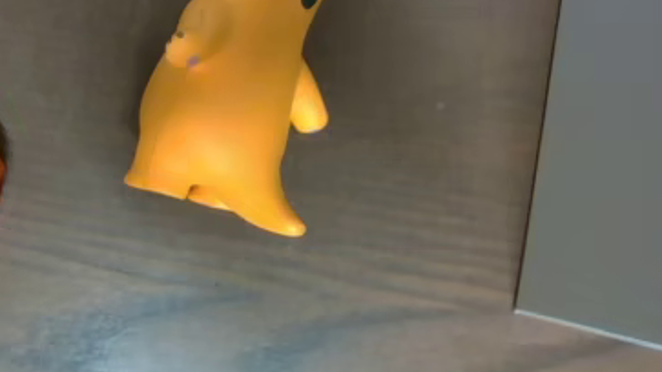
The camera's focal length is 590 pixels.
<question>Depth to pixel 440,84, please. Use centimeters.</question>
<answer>roughly 30.5 cm</answer>
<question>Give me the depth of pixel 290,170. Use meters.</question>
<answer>roughly 0.285 m</answer>
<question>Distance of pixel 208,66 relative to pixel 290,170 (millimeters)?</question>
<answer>roughly 85 mm</answer>
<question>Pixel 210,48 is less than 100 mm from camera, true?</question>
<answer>no</answer>
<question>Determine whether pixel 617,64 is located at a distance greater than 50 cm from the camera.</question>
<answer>no</answer>
